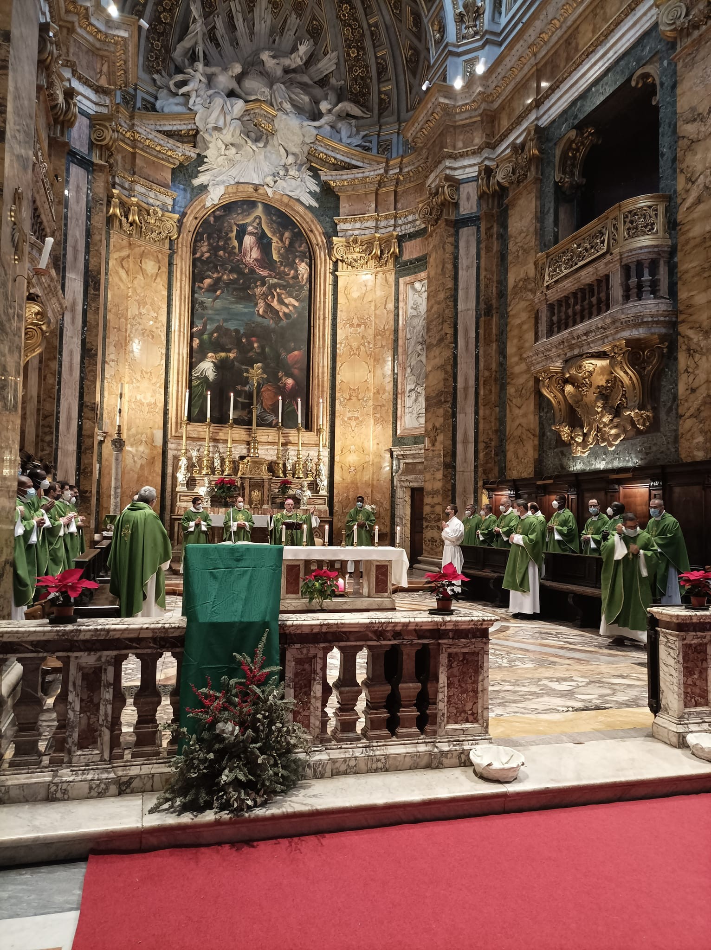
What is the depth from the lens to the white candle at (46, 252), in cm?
674.6
